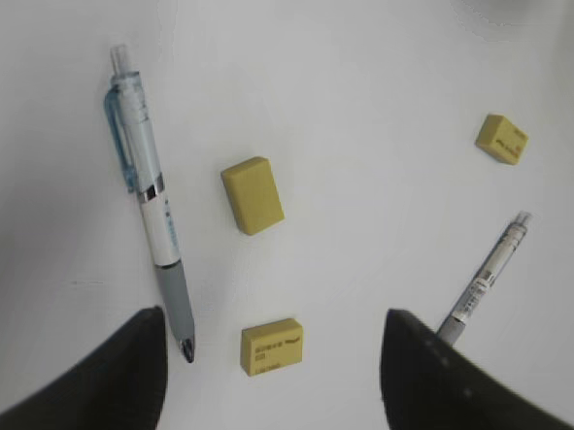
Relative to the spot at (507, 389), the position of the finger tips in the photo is higher.
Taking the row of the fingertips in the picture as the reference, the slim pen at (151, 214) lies above it.
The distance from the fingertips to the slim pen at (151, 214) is 103 mm.
